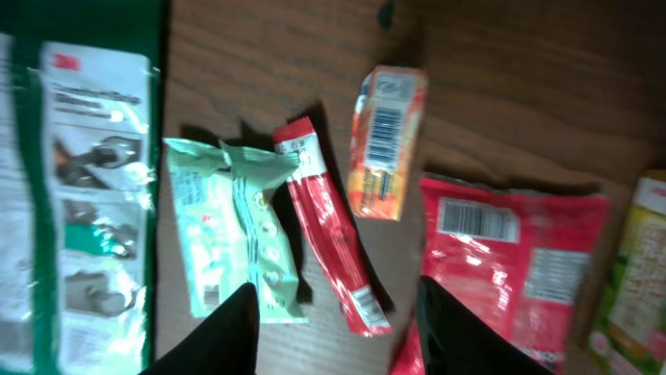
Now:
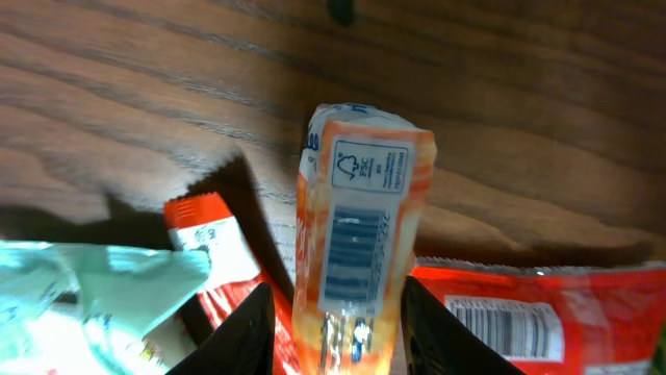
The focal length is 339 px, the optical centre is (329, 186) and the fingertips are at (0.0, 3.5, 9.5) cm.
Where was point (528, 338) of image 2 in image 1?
[493, 226]
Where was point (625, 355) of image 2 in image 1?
[563, 246]
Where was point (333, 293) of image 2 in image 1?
[371, 155]
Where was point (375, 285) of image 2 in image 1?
[394, 152]
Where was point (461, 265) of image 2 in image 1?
[453, 180]
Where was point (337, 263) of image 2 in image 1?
[375, 137]
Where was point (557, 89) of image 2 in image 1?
[519, 70]
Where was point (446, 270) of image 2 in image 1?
[443, 182]
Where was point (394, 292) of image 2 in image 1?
[405, 158]
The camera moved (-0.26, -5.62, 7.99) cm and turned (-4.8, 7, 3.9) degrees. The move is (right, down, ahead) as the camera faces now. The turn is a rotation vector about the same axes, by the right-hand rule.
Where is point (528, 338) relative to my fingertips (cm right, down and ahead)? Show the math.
Same point in image 1: (493, 226)
Lens distortion: small
With the camera's turn undone = (493, 226) rotated by (4.8, -7, -3.9) degrees = (445, 187)
Shift in y = 187 - 338 = -151 px
Pixels from centre = 187 - 186 = 1 px
Depth = (focal length * move down - pixels from centre * move ahead) / shift = (339 * (-5.62) - 1 * 7.99) / (-151) = (-1905.18 - 7.99) / (-151) = -1913.17 / (-151) = 12.7 cm
Right of the camera = (x - centre x) * depth / focal length = (528 - 329) * 12.7 / 339 = 7.5 cm
Down from the camera = (y - centre y) * depth / focal length = (338 - 186) * 12.7 / 339 = 5.7 cm
Offset = (right, down, depth) - fingertips = (7.5, 5.7, 12.7) - (0.0, 3.5, 9.5) = (7.5, 2.2, 3.2) cm
Would closing now pinch that exact spot? no
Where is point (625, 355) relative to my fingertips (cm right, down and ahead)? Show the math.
Same point in image 1: (563, 246)
Lens distortion: small
With the camera's turn undone = (563, 246) rotated by (4.8, -7, -3.9) degrees = (507, 200)
Shift in y = 200 - 355 = -155 px
Pixels from centre = 200 - 186 = 14 px
Depth = (focal length * move down - pixels from centre * move ahead) / shift = (339 * (-5.62) - 14 * 7.99) / (-155) = (-1905.18 - 111.86) / (-155) = -2017.04 / (-155) = 13.0 cm
Right of the camera ~ 11.5 cm
Down from the camera ~ 6.6 cm
Offset = (right, down, depth) - fingertips = (11.5, 6.6, 13.0) - (0.0, 3.5, 9.5) = (11.5, 3.1, 3.5) cm
Would closing now pinch that exact spot? no
